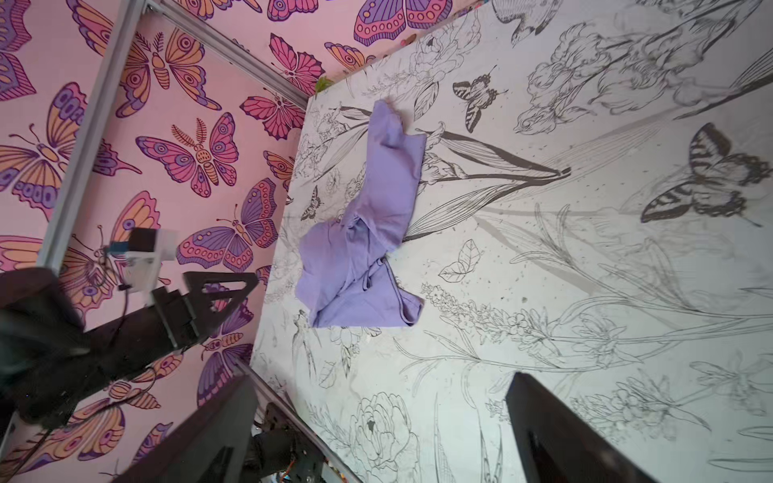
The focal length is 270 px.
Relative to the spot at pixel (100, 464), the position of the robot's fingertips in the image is higher.
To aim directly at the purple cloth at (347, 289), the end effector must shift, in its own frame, down.
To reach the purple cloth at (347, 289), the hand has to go left.
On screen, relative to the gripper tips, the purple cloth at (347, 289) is higher.
